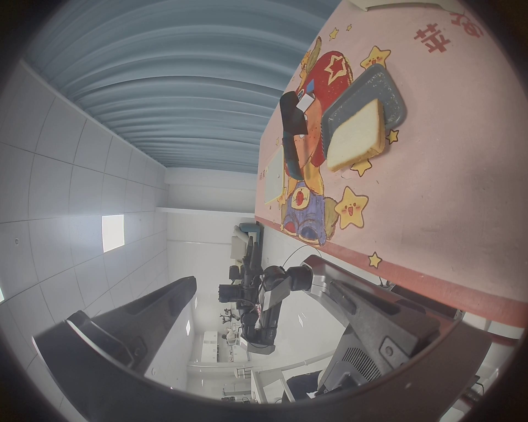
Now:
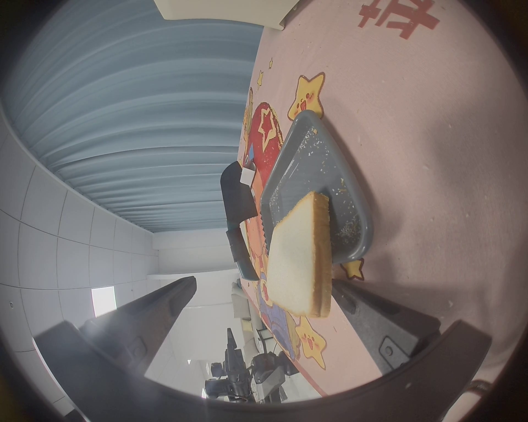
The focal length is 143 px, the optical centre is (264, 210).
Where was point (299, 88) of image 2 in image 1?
[373, 52]
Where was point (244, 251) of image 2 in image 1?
[295, 155]
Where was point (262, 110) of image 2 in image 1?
[333, 56]
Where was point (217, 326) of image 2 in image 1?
[215, 264]
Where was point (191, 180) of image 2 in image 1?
[218, 114]
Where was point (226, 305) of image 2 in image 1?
[225, 246]
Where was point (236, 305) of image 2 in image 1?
[234, 247]
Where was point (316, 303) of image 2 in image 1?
[378, 141]
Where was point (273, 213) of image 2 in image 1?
[331, 124]
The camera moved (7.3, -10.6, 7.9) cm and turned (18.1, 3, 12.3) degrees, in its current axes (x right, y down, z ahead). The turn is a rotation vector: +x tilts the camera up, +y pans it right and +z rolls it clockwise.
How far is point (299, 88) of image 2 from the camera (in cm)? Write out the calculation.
Same point in image 1: (373, 52)
Lens distortion: too large to triangulate
Depth by eye ≈ 10.6 cm
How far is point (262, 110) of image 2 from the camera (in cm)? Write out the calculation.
Same point in image 1: (333, 56)
Lens distortion: too large to triangulate
Depth by eye ≈ 21.5 cm
